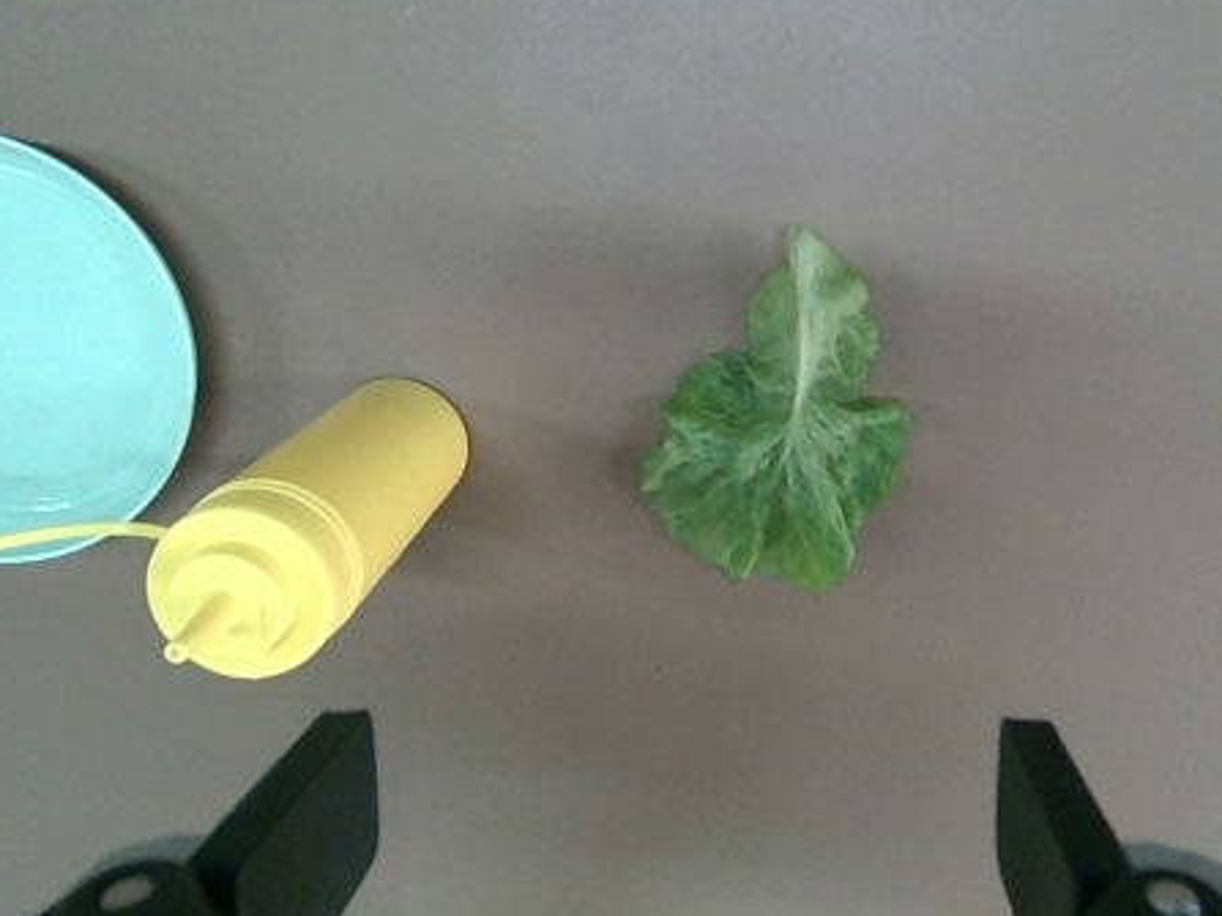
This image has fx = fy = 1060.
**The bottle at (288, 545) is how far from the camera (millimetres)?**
345 mm

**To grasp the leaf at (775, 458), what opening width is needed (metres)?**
0.108 m

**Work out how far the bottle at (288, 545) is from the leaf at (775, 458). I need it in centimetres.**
21.7 cm

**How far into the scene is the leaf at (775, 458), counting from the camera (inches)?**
19.3 in

